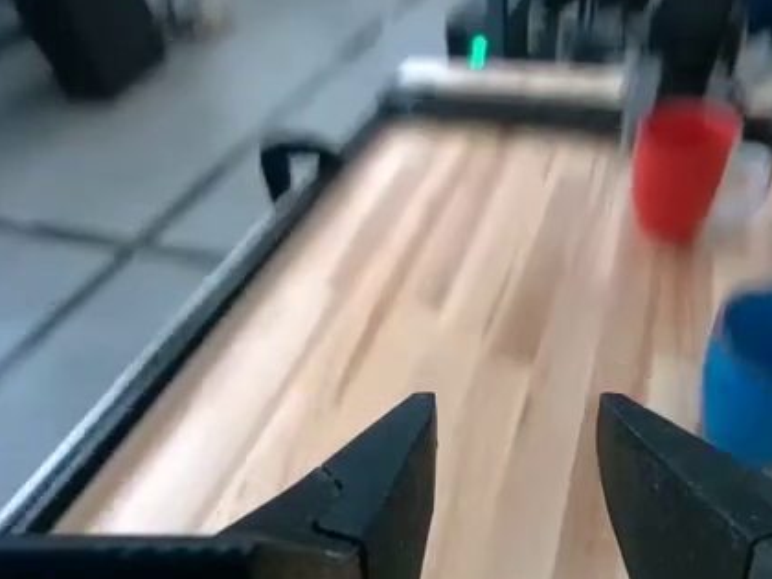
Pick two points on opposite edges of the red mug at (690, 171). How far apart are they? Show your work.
Physical size ~ 8.1 cm
Opposite edges: (633, 160), (727, 179)
Apparent size = sqrt((727 - 633)**2 + (179 - 160)**2) = 96 px
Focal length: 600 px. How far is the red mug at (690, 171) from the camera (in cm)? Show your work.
Depth = focal length * physical size / apparent size = 600 * 8.1 / 96 = 50.6 cm
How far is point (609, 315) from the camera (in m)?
0.502
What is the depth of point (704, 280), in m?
0.526
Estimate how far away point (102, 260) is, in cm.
204.6
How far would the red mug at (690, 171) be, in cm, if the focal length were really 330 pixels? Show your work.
Depth = focal length * physical size / apparent size = 330 * 8.1 / 96 = 27.8 cm
